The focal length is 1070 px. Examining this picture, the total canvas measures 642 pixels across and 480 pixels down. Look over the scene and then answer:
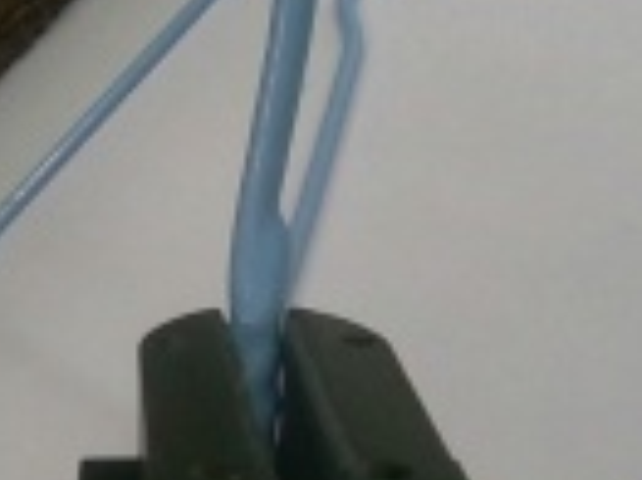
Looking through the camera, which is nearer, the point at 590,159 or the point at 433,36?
the point at 590,159

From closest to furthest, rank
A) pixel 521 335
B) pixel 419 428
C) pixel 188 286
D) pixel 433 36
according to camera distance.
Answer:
pixel 419 428
pixel 521 335
pixel 188 286
pixel 433 36

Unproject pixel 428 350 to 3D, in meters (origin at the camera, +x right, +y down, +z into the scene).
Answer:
(0.022, 0.023, 0.226)

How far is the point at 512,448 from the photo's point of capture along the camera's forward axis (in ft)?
0.69

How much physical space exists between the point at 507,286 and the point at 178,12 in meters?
0.12

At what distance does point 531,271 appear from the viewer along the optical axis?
9.12 inches

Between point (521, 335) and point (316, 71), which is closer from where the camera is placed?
point (521, 335)

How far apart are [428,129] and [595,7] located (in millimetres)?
48

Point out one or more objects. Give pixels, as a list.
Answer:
- blue wire hanger [271, 139]

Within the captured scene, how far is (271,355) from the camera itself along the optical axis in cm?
10.8

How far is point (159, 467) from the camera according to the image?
0.258ft

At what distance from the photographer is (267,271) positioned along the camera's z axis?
111mm

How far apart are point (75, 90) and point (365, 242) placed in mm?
98

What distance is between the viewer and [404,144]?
256 millimetres

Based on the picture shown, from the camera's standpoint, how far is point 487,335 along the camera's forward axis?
0.23m

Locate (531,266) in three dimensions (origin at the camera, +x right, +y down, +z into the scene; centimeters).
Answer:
(4.3, 0.6, 23.2)

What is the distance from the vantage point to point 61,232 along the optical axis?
0.866 feet

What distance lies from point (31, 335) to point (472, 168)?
10.9cm
